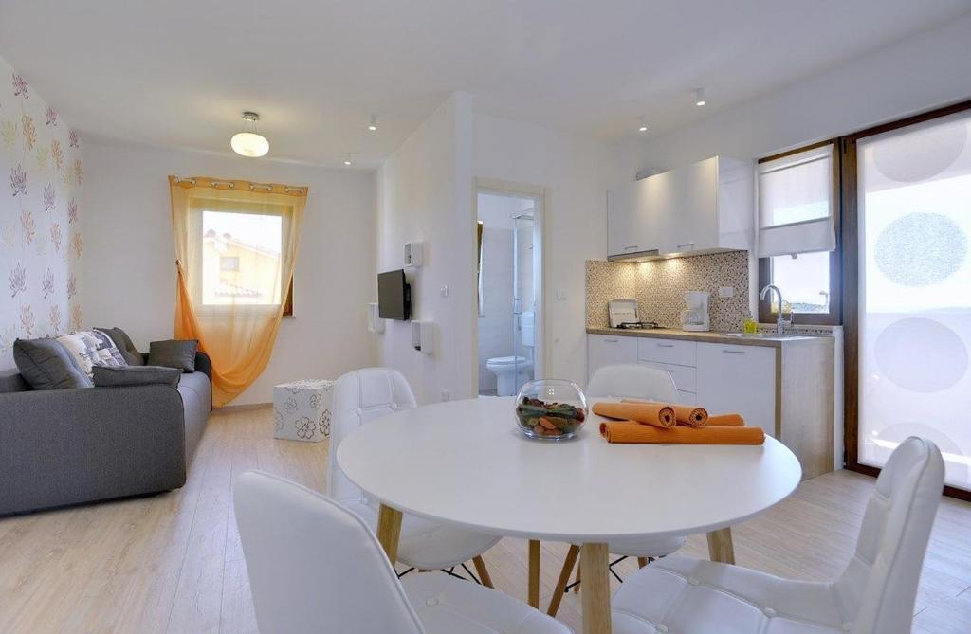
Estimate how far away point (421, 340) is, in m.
3.988
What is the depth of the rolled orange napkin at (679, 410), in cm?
134.1
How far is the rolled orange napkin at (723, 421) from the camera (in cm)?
137.7
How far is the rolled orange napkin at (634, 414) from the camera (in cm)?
136.2
